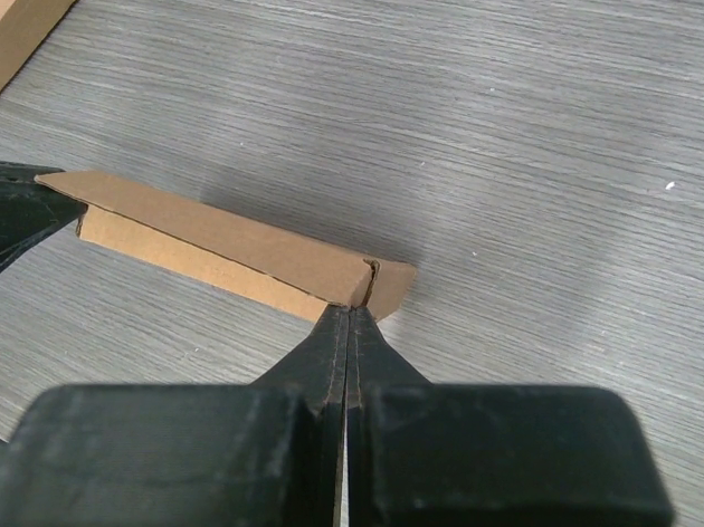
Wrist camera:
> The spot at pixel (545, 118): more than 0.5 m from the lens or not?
No
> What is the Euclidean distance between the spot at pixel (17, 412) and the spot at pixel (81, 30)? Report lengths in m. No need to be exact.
0.27
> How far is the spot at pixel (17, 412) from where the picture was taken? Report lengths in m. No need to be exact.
0.31
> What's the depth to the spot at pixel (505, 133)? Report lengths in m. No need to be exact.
0.21
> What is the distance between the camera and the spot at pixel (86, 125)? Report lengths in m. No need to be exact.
0.29
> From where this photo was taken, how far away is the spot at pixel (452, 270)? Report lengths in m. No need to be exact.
0.22
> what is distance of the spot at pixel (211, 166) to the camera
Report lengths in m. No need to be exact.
0.26
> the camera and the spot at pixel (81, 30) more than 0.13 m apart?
Yes
